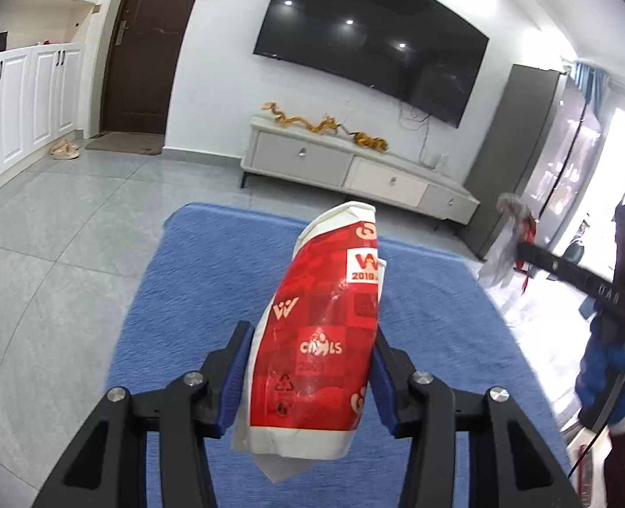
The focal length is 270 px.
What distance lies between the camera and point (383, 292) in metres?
0.390

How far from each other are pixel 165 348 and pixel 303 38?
1.721m

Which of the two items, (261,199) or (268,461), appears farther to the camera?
(261,199)

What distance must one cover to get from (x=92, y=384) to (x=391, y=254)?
31.93 inches

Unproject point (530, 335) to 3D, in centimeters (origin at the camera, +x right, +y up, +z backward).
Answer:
(146.5, -53.9, -130.9)

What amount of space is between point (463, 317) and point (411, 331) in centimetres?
13.8

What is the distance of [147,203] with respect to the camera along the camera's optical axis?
117.7cm

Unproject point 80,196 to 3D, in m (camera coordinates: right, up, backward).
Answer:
(-1.264, 0.320, -1.041)

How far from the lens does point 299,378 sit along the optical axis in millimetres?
90

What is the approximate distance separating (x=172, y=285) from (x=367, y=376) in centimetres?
25.4

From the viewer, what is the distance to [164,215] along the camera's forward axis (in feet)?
3.750

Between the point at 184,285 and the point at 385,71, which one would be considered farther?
the point at 385,71

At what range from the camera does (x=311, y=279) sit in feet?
0.384

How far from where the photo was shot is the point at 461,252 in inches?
75.10

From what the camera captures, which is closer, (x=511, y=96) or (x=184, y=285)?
(x=184, y=285)

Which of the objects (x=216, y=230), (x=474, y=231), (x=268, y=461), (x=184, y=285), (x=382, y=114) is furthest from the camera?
(x=474, y=231)

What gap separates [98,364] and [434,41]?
2404mm

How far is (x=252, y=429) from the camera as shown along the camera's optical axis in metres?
0.087

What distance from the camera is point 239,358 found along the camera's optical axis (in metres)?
0.096

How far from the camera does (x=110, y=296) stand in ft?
2.331

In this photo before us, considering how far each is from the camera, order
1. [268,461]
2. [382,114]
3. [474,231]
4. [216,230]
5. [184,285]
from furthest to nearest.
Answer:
[474,231] > [382,114] > [216,230] > [184,285] > [268,461]

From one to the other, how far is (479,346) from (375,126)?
1.734 m

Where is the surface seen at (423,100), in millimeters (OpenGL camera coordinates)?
(796, 1088, -1578)
